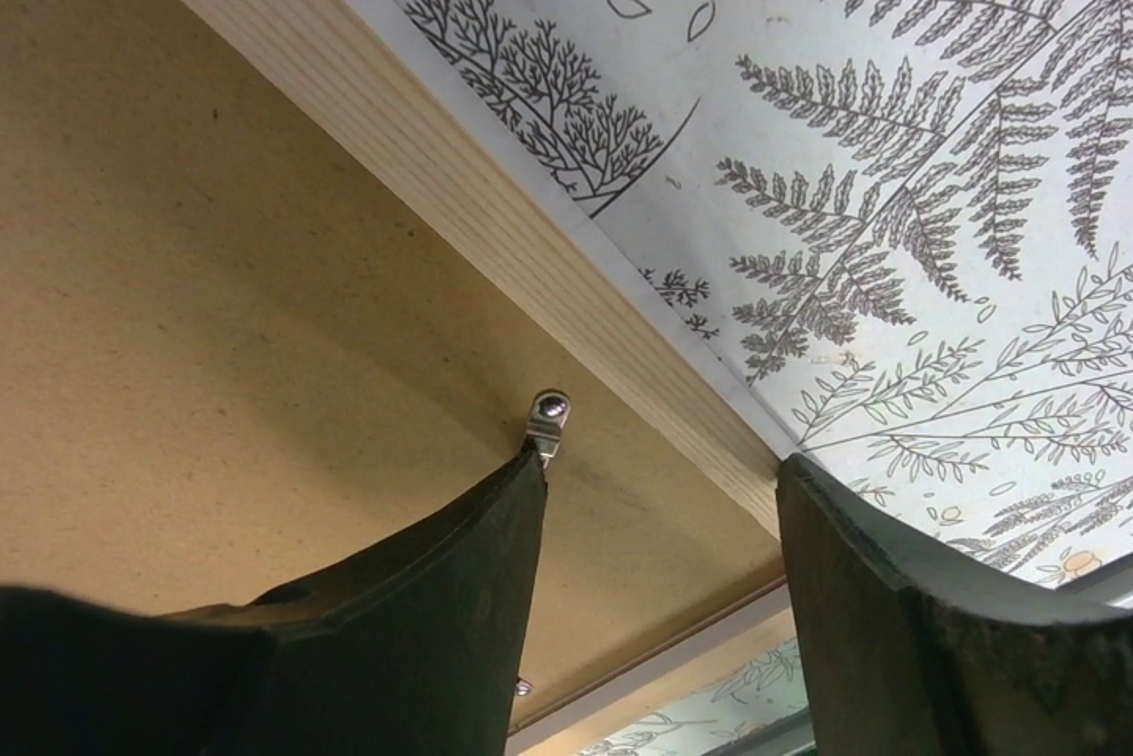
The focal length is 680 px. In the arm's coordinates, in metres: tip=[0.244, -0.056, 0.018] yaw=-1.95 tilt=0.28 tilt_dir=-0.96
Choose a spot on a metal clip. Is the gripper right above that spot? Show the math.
Metal clip: at (551, 405)
Spot straight below the gripper: (655, 451)
Offset right in the image ≈ -0.022 m
Offset up in the image ≈ 0.016 m
Image right, in the arm's axes = (cos(yaw), sin(yaw)) = (cos(-1.95), sin(-1.95)) = (-0.370, -0.929)
Image up, in the arm's axes = (-sin(yaw), cos(yaw)) = (0.929, -0.370)
Move = offset right · image right + offset up · image up = -0.022 · (-0.370, -0.929) + 0.016 · (0.929, -0.370) = (0.023, 0.015) m
New position = tip + move = (0.244, -0.056) + (0.023, 0.015) = (0.267, -0.041) m
Length of the move = √(0.023² + 0.015²) = 0.027 m
Lined up (within 0.02 m)? 0.027 ≥ 0.02, so no
